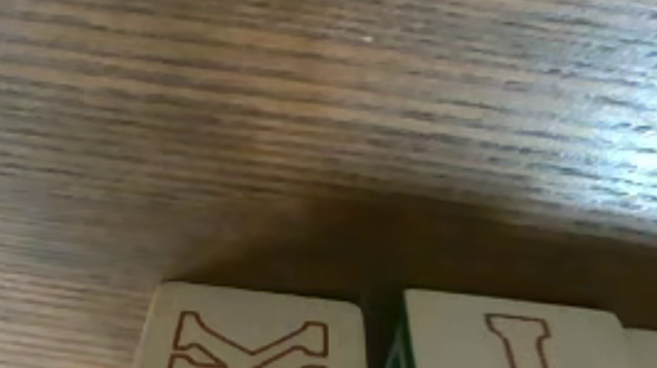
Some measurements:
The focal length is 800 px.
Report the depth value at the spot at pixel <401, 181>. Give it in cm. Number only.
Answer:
10.4
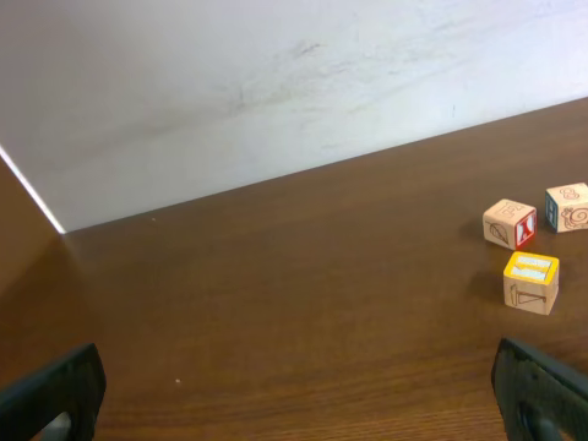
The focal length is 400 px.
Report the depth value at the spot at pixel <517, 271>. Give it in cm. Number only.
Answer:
28.4
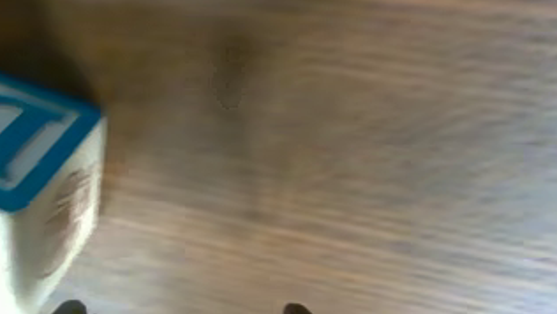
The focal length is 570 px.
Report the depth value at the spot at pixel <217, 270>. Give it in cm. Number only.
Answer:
11.9
